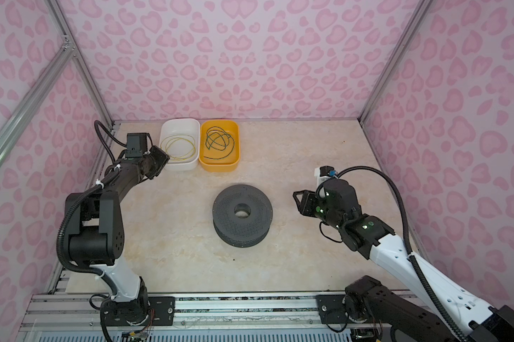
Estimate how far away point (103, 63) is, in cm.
103.4
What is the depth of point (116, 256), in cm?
49.5
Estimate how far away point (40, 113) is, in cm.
83.1
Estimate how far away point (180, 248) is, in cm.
86.8
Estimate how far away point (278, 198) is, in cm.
98.3
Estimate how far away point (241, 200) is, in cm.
90.2
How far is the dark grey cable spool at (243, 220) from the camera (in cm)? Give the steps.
Opposite edges: (243, 192), (243, 247)
Real span ≈ 17.9 cm
Span in the image = 247 - 192 = 55 px
Focal length ≈ 270 px
Depth = focal length · real span / span in the image = 270 · 17.9 / 55 = 87.9 cm
